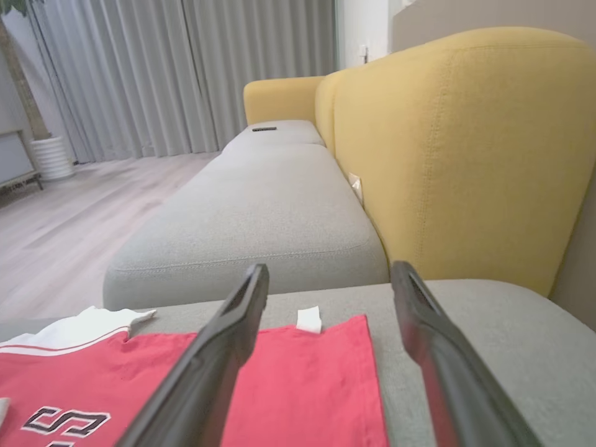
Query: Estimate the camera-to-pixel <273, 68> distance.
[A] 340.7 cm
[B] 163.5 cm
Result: A
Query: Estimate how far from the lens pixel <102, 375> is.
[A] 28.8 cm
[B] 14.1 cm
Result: A
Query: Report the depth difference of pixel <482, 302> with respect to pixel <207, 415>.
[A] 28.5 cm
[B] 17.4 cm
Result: A
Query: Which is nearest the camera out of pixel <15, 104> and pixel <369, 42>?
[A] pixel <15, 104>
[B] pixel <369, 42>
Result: B
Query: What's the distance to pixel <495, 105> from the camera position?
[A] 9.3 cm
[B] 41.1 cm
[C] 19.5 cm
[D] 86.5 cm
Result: B
